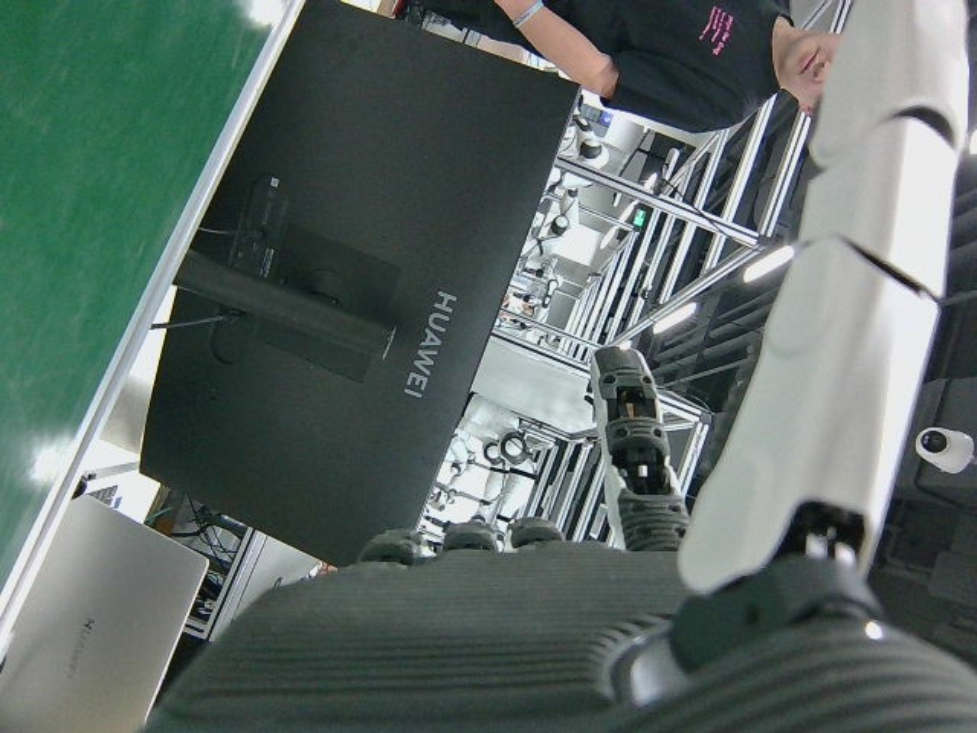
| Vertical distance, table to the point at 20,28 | 0.0 centimeters |
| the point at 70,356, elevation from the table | 0.0 centimeters |
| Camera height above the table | 12.4 centimeters |
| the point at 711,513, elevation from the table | 15.8 centimeters |
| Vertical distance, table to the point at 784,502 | 16.1 centimeters |
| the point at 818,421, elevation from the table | 16.2 centimeters |
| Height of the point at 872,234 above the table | 16.1 centimeters |
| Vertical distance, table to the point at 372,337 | 5.9 centimeters |
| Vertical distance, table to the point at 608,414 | 17.3 centimeters |
